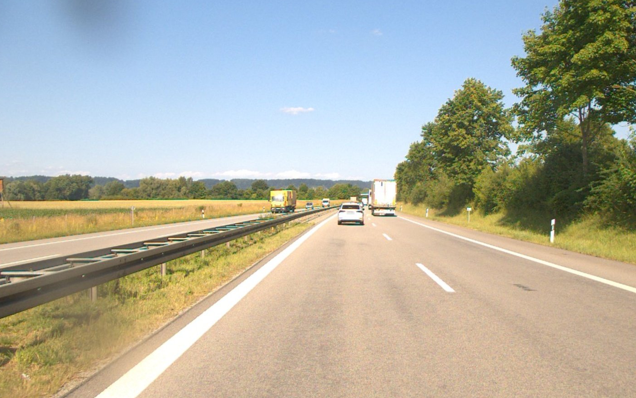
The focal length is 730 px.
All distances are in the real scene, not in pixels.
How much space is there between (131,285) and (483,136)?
67.5 metres

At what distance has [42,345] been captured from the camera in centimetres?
749

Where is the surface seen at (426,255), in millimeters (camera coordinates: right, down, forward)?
(3138, 1564, 21155)

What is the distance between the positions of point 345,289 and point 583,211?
27003mm

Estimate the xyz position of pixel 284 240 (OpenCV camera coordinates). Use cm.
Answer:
(-126, 150, 2813)

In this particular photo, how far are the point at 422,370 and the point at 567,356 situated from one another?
5.66ft

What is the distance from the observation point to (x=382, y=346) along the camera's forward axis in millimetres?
7763

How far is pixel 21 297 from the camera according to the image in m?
7.46

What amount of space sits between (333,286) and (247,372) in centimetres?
670

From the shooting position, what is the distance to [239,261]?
698 inches

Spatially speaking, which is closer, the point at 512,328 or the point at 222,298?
the point at 512,328

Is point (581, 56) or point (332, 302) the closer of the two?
point (332, 302)

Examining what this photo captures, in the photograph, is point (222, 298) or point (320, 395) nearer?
point (320, 395)

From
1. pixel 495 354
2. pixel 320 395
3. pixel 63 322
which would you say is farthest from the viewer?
pixel 63 322

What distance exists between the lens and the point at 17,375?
6380mm

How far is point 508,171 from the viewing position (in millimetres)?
57303

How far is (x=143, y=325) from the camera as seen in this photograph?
894cm

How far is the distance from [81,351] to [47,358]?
20.4 inches

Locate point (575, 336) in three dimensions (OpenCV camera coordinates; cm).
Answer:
(302, 154, 846)

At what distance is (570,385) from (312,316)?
14.1 ft

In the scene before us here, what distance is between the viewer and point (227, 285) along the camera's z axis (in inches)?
520

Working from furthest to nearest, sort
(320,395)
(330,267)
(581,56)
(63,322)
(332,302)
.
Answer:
(581,56)
(330,267)
(332,302)
(63,322)
(320,395)

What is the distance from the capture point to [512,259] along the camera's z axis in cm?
2034
